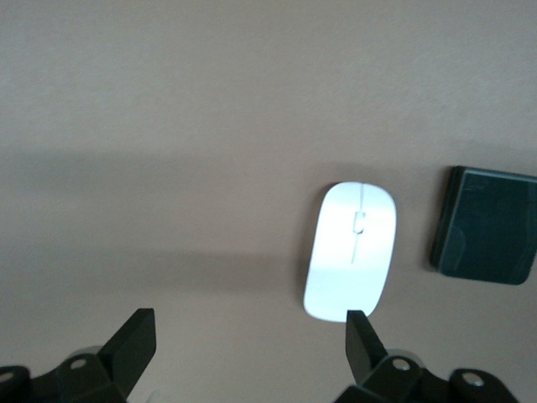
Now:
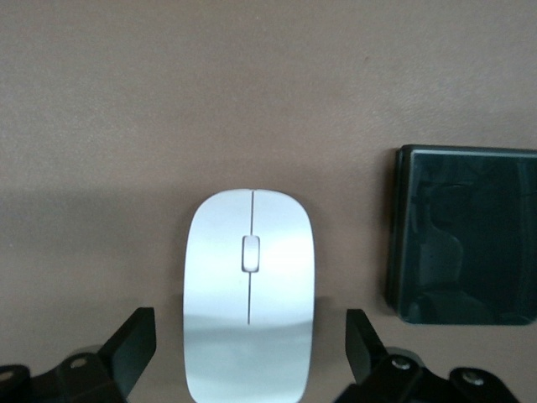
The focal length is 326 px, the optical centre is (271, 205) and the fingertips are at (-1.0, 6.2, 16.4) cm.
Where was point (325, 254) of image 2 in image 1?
[398, 227]
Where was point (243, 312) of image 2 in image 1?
[349, 256]
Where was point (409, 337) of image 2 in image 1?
[441, 288]
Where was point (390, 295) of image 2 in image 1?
[434, 257]
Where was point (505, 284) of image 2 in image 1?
[509, 258]
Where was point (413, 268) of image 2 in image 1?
[452, 242]
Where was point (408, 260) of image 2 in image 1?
[450, 237]
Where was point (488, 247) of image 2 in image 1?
[502, 234]
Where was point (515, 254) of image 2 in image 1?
[518, 240]
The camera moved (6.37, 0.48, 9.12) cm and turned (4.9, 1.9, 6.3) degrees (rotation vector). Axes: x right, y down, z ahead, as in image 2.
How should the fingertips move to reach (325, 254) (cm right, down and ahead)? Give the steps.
Match in image 1: (398, 227)
Lens distortion: small
Without the rotation = (398, 227) rotated by (-4.9, -1.9, -6.3) degrees = (390, 241)
Disparity in x = 390 - 325 = 65 px
Pixels from centre = 390 - 271 = 119 px
Depth = (focal length * move right - pixels from centre * move ahead) / disparity = (326 * 6.37 - 119 * 9.12) / 65 = (2076.62 - 1085.28) / 65 = 991.34 / 65 = 15.3 cm
Right of the camera = (x - centre x) * depth / focal length = (325 - 271) * 15.3 / 326 = 2.5 cm
Down from the camera = (y - centre y) * depth / focal length = (254 - 205) * 15.3 / 326 = 2.3 cm
Offset = (right, down, depth) - fingertips = (2.5, 2.3, 15.3) - (-1.0, 6.2, 16.4) = (3.5, -3.9, -1.1) cm
Between the fingers? no
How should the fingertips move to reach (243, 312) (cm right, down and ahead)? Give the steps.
Match in image 1: (349, 256)
Lens distortion: small
Without the rotation = (349, 256) rotated by (-4.9, -1.9, -6.3) degrees = (346, 276)
Disparity in x = 346 - 243 = 103 px
Pixels from centre = 346 - 271 = 75 px
Depth = (focal length * move right - pixels from centre * move ahead) / disparity = (326 * 6.37 - 75 * 9.12) / 103 = (2076.62 - 684) / 103 = 1392.62 / 103 = 13.5 cm
Right of the camera = (x - centre x) * depth / focal length = (243 - 271) * 13.5 / 326 = -1.2 cm
Down from the camera = (y - centre y) * depth / focal length = (312 - 205) * 13.5 / 326 = 4.4 cm
Offset = (right, down, depth) - fingertips = (-1.2, 4.4, 13.5) - (-1.0, 6.2, 16.4) = (-0.2, -1.8, -2.9) cm
Between the fingers? no
